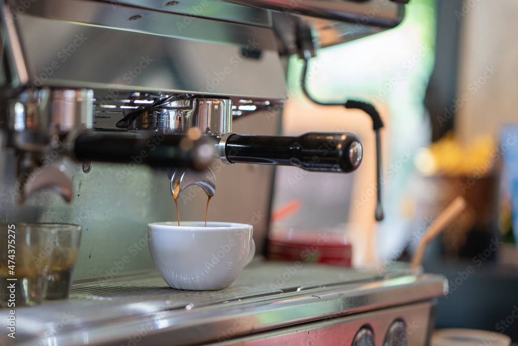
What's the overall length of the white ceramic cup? Approximately 99 mm.
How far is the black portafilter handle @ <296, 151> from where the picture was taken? Approximately 749 mm.
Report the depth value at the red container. Approximately 1079 mm.
